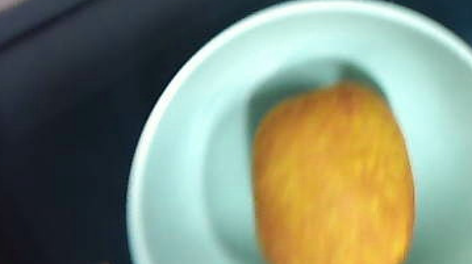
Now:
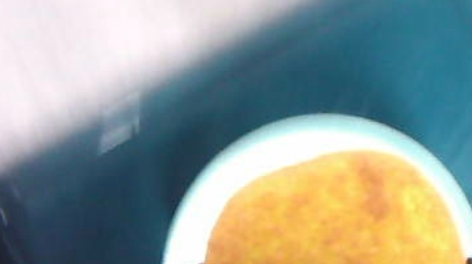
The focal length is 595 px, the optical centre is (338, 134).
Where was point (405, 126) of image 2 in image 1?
[448, 10]
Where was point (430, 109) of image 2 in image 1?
out of view
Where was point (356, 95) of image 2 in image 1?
out of view
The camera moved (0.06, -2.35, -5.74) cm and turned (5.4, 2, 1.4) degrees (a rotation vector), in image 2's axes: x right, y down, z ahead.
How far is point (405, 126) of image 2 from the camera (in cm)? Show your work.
Same point in image 1: (448, 10)
Lens distortion: small
With the camera's turn undone = (448, 10) rotated by (-5.4, -2, -1.4) degrees = (423, 66)
Shift in y = 66 - 126 = -60 px
Pixels from centre = 66 - 134 = -68 px
Depth = (focal length * move down - pixels from centre * move ahead) / shift = (595 * (-2.35) - (-68) * (-5.74)) / (-60) = (-1398.25 - 390.32) / (-60) = -1788.57 / (-60) = 29.8 cm
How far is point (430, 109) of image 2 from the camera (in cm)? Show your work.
Same point in image 1: out of view, so can't triangulate
Estimated depth ≈ 29.8 cm
